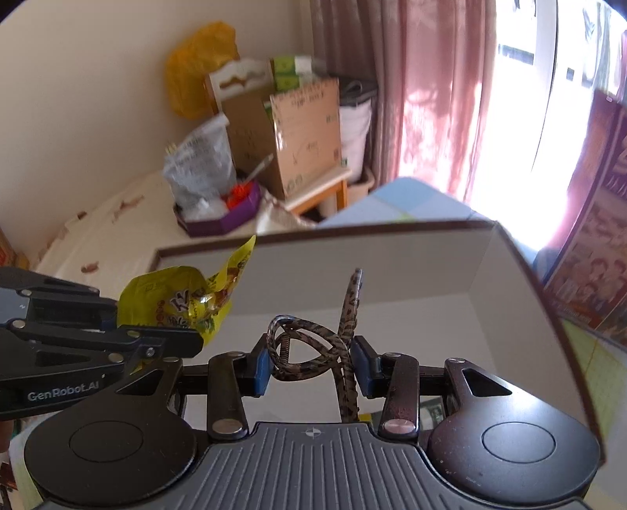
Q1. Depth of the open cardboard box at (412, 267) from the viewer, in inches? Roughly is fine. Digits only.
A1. 11

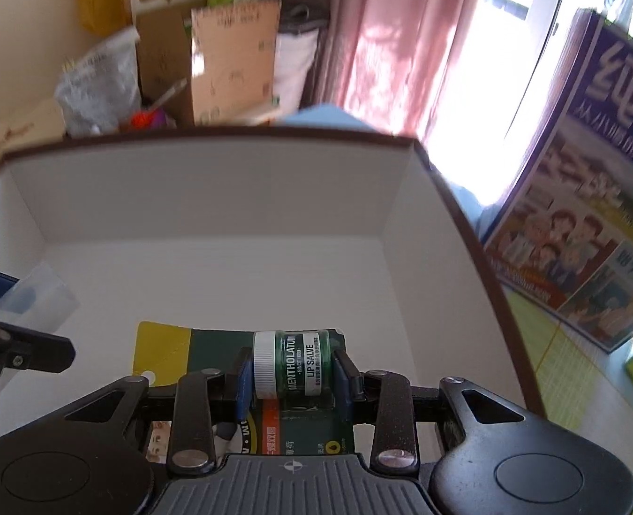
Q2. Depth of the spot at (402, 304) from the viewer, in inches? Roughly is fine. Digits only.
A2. 11

